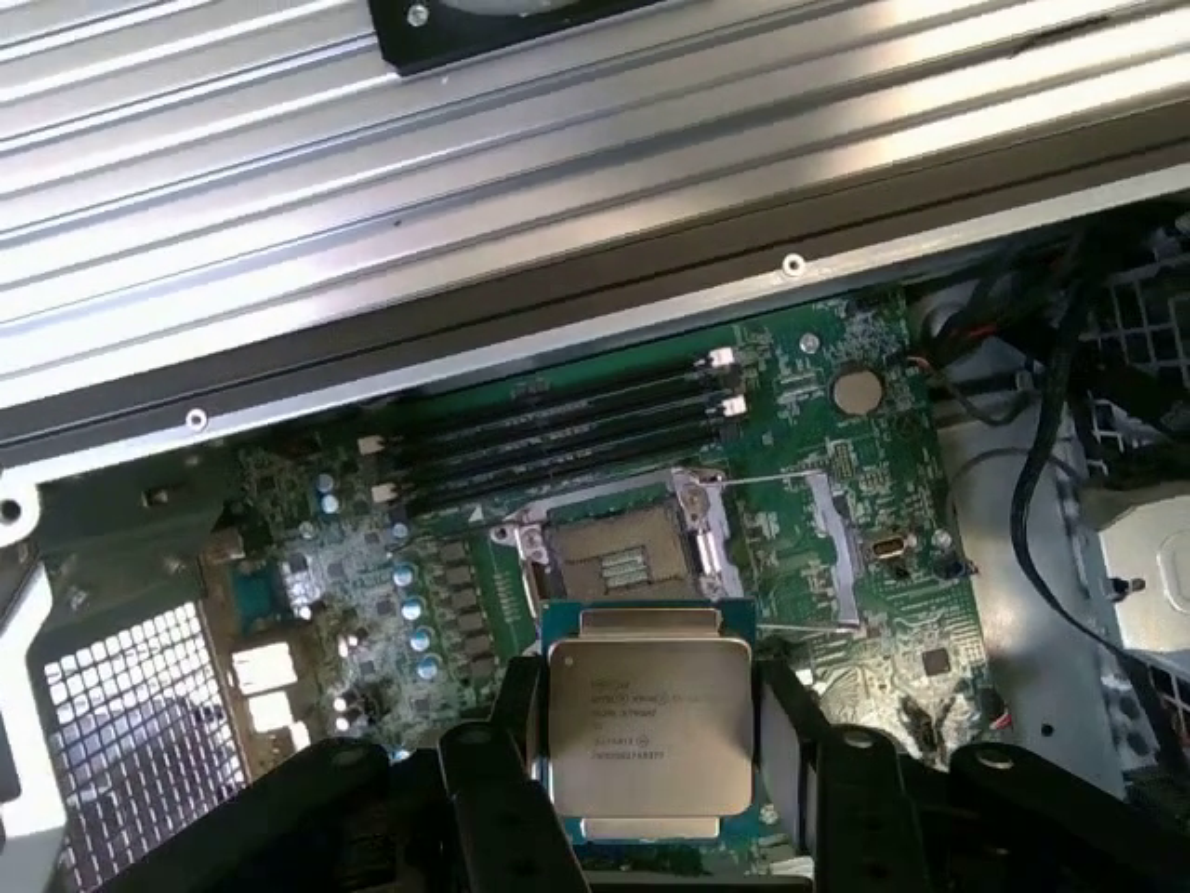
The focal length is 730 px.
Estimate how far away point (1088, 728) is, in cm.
32.7
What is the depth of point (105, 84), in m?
0.337
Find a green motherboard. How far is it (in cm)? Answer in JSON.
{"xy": [395, 531], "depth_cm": 31.1}
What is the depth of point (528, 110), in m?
0.332
